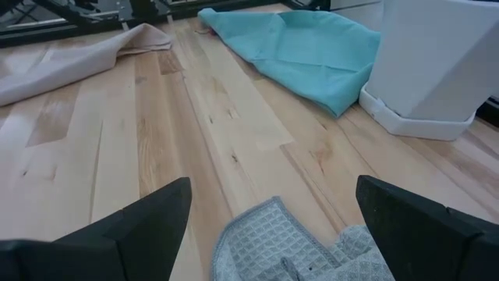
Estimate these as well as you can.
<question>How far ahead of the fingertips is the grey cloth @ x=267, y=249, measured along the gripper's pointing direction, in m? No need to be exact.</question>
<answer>0.05 meters</answer>
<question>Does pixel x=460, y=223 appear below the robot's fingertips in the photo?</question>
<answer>yes</answer>
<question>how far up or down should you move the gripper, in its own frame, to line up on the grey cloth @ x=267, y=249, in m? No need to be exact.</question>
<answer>down: 0.09 meters</answer>
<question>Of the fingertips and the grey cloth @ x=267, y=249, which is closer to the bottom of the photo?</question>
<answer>the grey cloth @ x=267, y=249</answer>
